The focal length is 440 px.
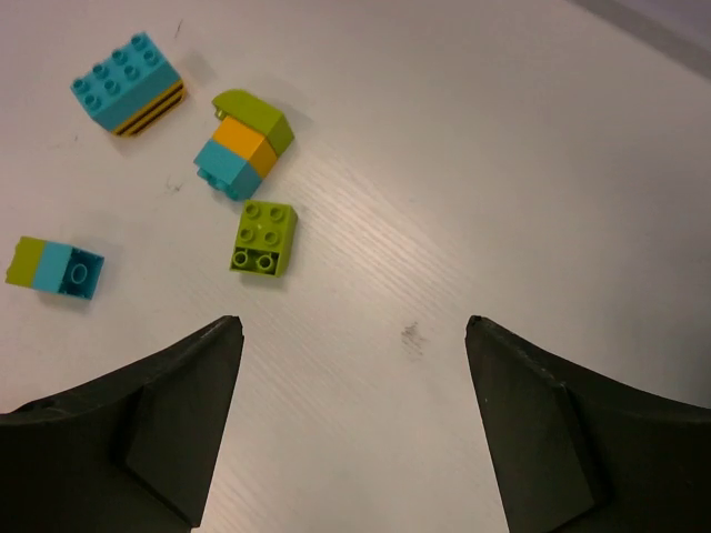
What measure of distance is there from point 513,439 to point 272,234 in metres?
0.20

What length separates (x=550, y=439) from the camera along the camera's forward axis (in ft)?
0.28

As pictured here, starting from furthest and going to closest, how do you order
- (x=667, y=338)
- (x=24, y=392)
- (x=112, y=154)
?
(x=112, y=154), (x=24, y=392), (x=667, y=338)

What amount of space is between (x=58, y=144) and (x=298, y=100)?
18.5cm

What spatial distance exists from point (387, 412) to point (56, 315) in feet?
0.76

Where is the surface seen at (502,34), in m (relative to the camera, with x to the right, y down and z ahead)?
(0.107, -0.163, 0.308)

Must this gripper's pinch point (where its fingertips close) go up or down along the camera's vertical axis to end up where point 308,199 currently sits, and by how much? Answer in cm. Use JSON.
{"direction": "up", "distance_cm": 6.5}

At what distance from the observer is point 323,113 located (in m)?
0.31

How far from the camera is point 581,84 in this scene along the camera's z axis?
0.964 feet

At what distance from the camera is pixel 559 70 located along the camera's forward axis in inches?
11.72

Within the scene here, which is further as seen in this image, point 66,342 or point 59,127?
point 59,127

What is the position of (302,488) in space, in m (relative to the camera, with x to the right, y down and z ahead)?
(-0.029, 0.132, 0.257)

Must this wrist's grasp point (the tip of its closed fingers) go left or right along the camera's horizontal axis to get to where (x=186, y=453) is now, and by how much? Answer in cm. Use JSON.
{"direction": "left", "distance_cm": 3.9}

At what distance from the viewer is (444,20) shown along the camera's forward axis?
315 mm

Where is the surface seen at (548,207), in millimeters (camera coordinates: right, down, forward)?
(126, -37, 278)

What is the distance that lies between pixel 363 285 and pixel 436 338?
5.5 cm

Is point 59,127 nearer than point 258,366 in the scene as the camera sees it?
No

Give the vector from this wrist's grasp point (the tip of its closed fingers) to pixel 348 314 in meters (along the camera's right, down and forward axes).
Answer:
(-0.002, 0.011, 0.127)

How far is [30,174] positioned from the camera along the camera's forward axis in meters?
0.32

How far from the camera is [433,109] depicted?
301mm

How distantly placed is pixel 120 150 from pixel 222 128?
96 mm

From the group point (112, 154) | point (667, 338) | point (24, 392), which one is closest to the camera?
point (667, 338)

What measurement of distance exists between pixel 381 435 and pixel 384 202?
0.15 m

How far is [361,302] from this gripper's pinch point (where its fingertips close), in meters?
0.13

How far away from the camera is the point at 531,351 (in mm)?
106

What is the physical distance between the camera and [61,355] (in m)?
0.29

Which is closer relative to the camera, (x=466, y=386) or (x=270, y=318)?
(x=466, y=386)
